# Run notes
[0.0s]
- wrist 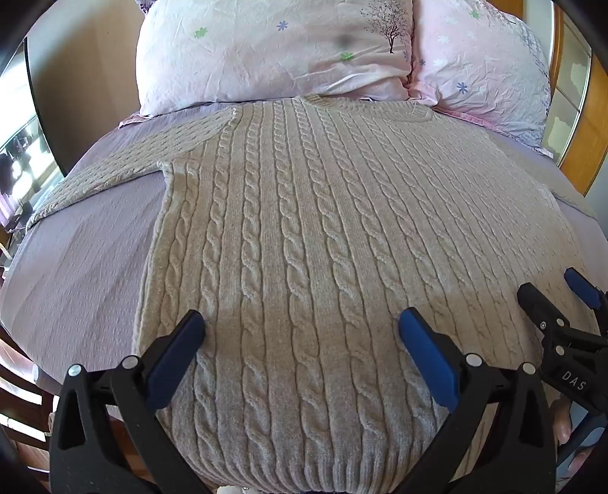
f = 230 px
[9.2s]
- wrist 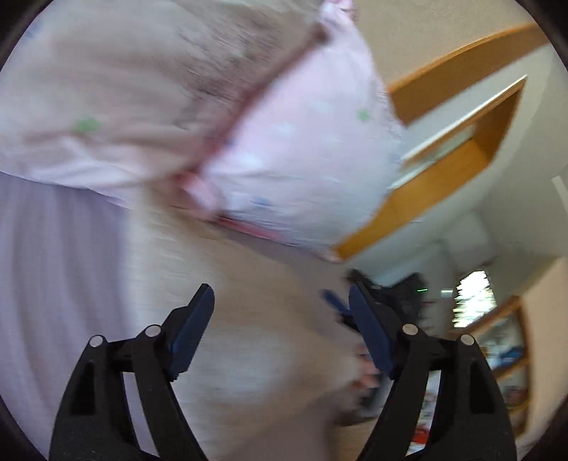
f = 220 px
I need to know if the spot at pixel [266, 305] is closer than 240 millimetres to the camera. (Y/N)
N

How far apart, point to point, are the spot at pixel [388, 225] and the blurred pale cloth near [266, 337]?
1566 millimetres

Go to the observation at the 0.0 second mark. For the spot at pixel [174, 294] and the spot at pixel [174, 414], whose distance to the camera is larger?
the spot at pixel [174, 294]

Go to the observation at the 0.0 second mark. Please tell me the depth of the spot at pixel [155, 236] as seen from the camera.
140 millimetres

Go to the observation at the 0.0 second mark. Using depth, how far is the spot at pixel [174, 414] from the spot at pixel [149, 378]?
45 millimetres

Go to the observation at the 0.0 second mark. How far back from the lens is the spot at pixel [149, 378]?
57 millimetres

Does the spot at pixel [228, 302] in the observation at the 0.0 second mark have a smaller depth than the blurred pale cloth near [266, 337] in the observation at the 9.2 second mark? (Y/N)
Y

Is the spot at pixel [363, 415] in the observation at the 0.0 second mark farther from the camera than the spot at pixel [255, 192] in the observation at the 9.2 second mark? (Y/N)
N

